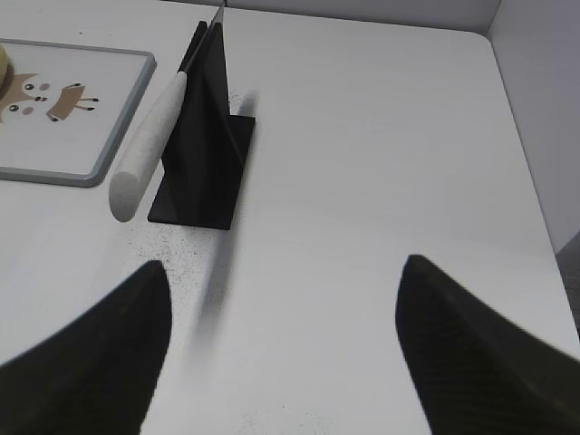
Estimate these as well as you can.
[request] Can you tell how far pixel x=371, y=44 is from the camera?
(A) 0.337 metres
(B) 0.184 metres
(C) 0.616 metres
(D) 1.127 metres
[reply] C
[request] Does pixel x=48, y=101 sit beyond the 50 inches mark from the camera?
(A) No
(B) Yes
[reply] A
